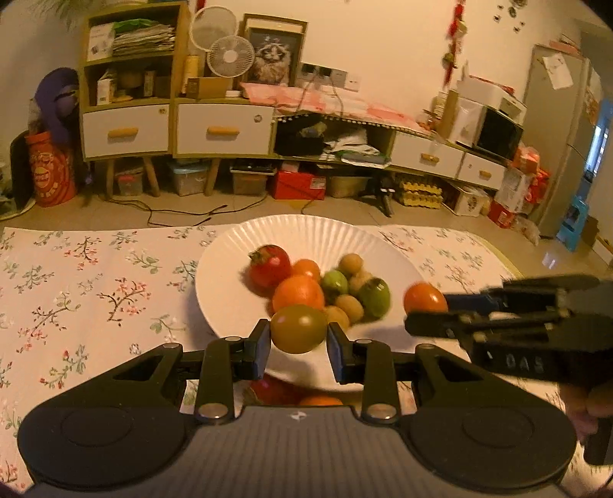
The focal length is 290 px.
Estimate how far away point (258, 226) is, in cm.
29.3
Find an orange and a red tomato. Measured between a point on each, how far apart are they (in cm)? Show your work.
Orange: at (299, 289), depth ≈ 22.3 cm
Red tomato: at (271, 267), depth ≈ 23.4 cm
Difference in the image plane ≈ 2.9 cm
Depth difference = 23.4 − 22.3 = 1.1 cm
Distance = √(difference in the image plane² + depth difference²) = √(2.9² + 1.1²) = 3.1 cm
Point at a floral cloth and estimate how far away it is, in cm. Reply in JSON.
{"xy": [86, 301], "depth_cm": 21.4}
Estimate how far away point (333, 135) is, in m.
1.130
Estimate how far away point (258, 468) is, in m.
0.041
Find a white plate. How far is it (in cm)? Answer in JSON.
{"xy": [233, 310], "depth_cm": 21.1}
